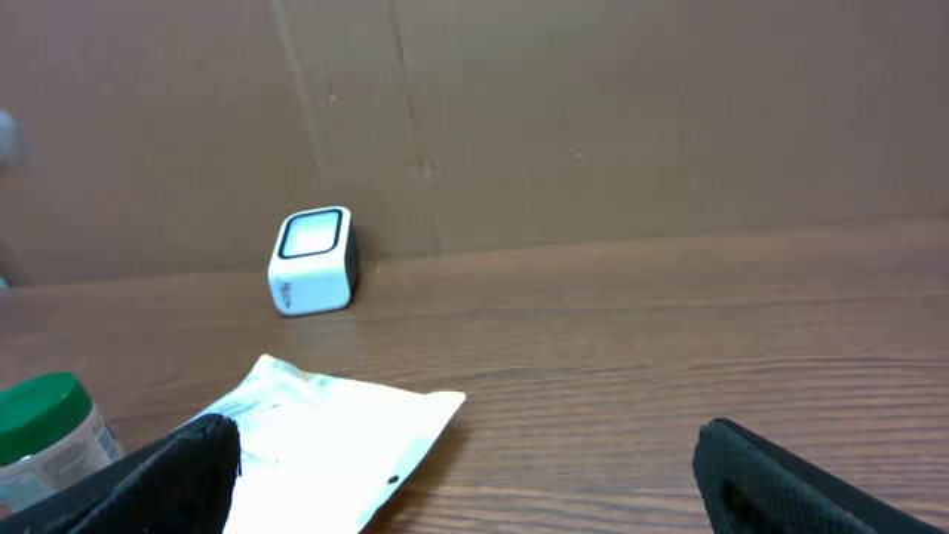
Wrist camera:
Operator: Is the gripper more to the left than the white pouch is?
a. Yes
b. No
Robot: b
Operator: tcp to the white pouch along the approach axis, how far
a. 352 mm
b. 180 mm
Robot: b
